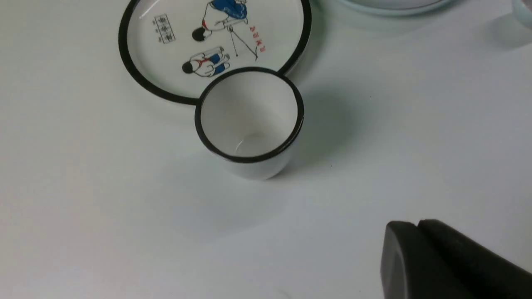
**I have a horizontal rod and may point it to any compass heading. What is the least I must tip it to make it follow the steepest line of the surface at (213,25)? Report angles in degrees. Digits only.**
1

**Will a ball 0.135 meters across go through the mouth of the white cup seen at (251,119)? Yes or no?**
No

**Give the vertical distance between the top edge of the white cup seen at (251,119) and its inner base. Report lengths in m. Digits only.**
0.072

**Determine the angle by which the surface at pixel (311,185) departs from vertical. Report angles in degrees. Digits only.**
90

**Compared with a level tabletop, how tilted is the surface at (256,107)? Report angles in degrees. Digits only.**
80

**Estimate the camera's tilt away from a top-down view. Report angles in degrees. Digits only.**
26

